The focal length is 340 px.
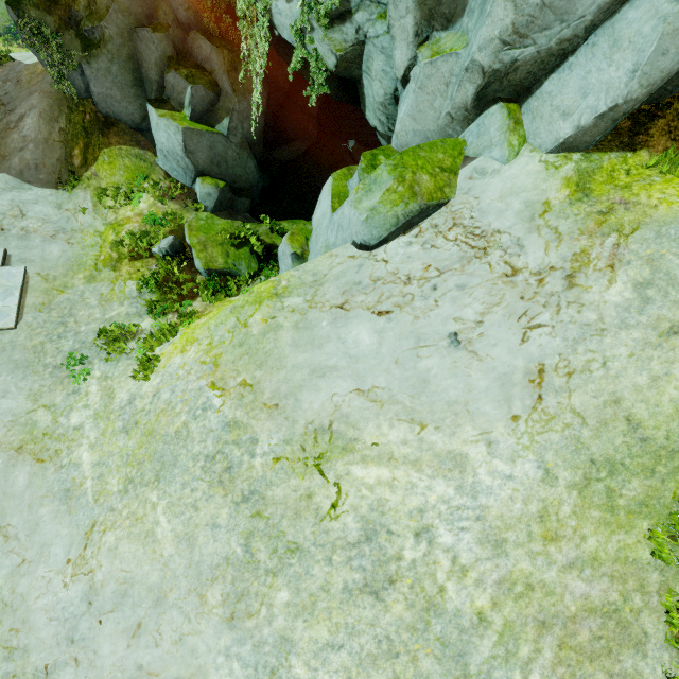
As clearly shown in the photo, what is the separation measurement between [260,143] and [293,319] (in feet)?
32.9

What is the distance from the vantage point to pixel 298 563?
218 inches

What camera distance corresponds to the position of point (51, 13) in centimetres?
1091

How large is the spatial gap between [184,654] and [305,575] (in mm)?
2553

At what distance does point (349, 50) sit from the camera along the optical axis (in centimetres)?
739

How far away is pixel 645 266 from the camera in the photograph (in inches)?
202

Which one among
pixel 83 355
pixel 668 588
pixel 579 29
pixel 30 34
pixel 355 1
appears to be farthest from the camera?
pixel 30 34

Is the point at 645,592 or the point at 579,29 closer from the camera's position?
the point at 645,592

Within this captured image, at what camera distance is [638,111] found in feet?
19.0

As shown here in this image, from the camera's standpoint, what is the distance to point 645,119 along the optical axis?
5.73 metres

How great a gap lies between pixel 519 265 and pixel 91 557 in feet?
32.8

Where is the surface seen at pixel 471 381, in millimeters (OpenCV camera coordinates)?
(2108, 669, 5418)

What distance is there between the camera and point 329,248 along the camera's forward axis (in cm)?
840

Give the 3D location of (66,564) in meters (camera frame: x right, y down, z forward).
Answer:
(-5.72, 4.72, 7.11)

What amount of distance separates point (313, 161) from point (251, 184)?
451 cm

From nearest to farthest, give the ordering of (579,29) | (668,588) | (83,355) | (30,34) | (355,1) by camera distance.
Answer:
1. (668,588)
2. (579,29)
3. (355,1)
4. (83,355)
5. (30,34)

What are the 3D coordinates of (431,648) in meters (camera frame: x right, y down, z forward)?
(1.32, 4.46, 4.89)

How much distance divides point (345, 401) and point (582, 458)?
11.9ft

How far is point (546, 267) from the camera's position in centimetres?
557

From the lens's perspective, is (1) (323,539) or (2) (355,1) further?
(2) (355,1)

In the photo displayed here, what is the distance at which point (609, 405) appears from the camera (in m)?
4.91

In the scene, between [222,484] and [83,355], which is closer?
[222,484]

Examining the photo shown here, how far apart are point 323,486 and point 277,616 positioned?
2134 millimetres
